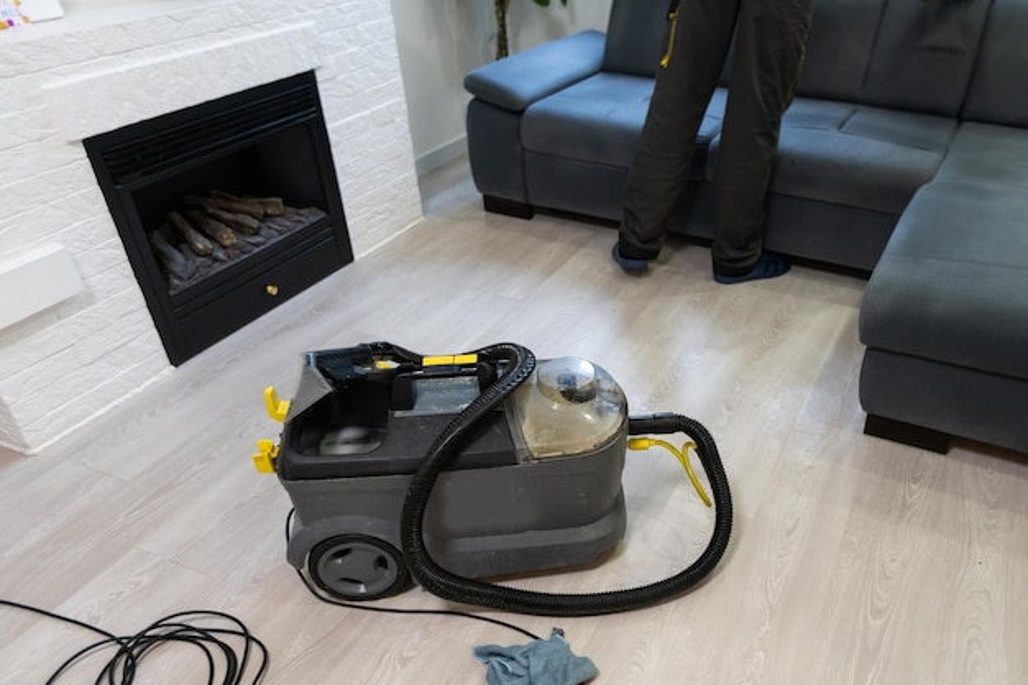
farther object (pixel 206,117 | the sofa seat cushion at pixel 603,122): The sofa seat cushion at pixel 603,122
the decorative log at pixel 227,206 distance from lens: 3.0 meters
the black corrugated hose/the dark shoe at pixel 757,270 closer to camera: The black corrugated hose
the dark shoe at pixel 757,270 → the sofa seat cushion at pixel 603,122 length: 0.7 meters
depth at the black fireplace insert: 3.0 meters
camera-to-pixel 583,298 distance: 2.8 meters
